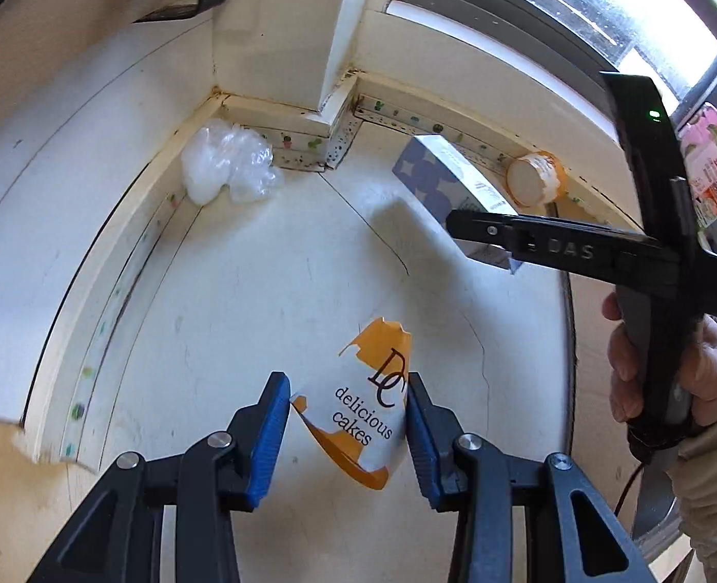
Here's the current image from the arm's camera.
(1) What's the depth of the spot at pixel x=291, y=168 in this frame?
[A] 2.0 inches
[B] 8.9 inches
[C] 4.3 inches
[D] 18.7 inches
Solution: [B] 8.9 inches
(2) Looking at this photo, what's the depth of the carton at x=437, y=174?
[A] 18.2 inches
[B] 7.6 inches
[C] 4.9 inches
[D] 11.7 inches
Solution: [B] 7.6 inches
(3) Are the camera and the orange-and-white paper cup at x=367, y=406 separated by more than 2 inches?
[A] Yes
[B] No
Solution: [A] Yes
